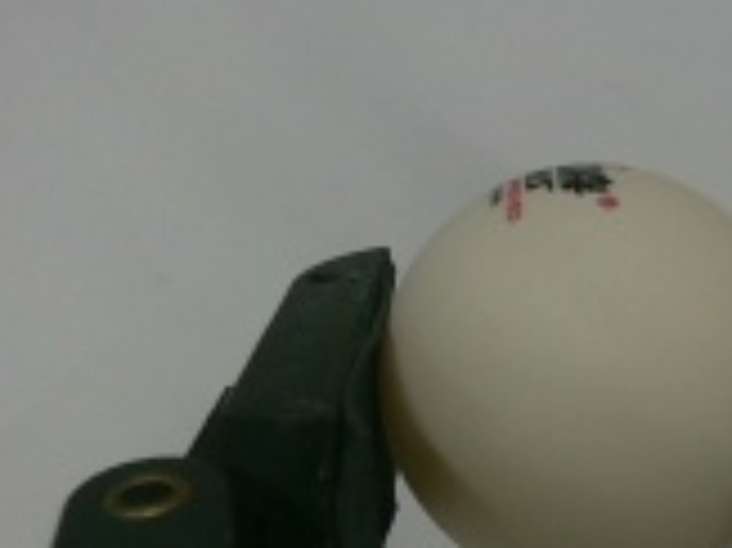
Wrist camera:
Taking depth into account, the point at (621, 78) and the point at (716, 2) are 35 millimetres apart.
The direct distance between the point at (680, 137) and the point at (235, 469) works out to 162 millimetres.
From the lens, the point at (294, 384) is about 77 millimetres away.
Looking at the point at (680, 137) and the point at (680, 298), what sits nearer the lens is the point at (680, 298).
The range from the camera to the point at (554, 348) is 75 millimetres.
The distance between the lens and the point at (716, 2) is 224 millimetres.
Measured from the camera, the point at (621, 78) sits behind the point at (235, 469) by 142 millimetres.
